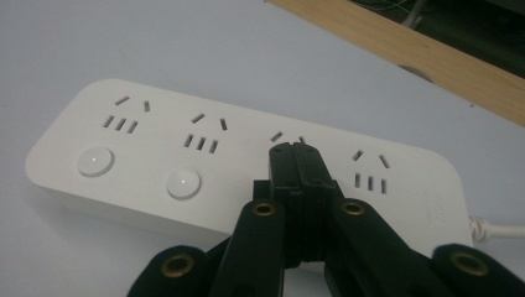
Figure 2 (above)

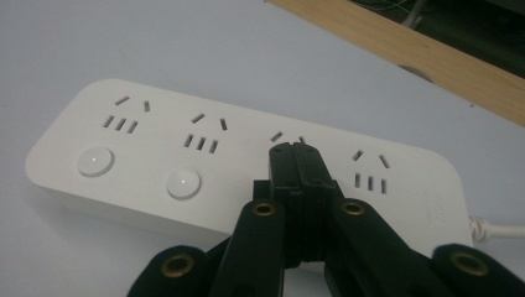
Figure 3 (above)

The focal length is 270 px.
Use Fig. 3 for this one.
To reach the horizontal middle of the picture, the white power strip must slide right.
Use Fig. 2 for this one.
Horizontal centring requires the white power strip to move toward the right.
